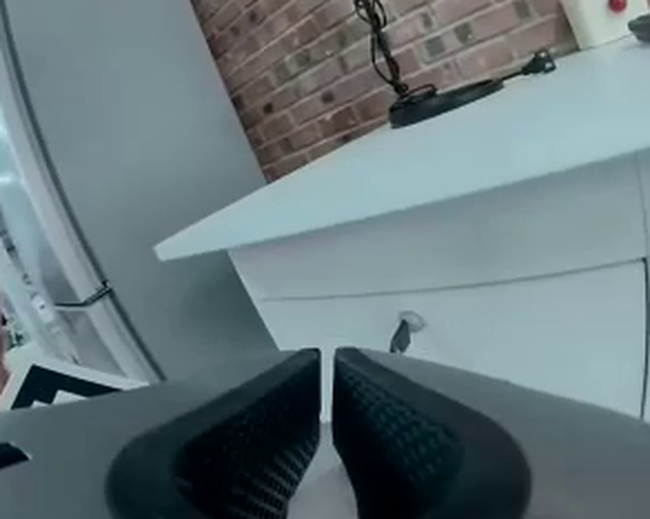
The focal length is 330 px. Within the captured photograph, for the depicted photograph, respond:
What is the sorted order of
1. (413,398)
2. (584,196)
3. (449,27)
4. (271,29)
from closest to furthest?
(413,398) → (584,196) → (449,27) → (271,29)

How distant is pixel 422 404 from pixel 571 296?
0.143 m

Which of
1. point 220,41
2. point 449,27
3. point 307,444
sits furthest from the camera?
point 220,41

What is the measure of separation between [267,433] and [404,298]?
15.5cm

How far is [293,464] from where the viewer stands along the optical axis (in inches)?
4.02

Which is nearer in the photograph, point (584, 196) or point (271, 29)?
point (584, 196)

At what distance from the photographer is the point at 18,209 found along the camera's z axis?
51.2cm

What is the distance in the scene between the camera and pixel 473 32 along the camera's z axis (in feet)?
1.639

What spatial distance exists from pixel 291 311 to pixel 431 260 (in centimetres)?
14.4

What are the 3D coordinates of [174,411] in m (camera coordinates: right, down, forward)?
(-0.034, 0.036, 0.074)

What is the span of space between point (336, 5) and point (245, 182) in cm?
47.1

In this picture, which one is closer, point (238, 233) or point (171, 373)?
point (238, 233)

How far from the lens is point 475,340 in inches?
8.48

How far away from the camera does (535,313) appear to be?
0.601 ft

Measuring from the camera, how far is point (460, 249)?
185mm

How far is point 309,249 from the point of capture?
0.246 metres

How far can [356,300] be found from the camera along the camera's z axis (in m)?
0.252

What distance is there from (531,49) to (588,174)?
21.15 inches

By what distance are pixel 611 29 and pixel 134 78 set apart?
0.870m

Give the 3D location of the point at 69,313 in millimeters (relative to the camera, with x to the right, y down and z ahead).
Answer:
(-484, 124, 572)

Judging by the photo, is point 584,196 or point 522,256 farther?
point 522,256

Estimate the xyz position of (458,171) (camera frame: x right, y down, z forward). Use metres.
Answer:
(0.046, -0.029, 0.109)

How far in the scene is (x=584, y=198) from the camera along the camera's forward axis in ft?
0.445
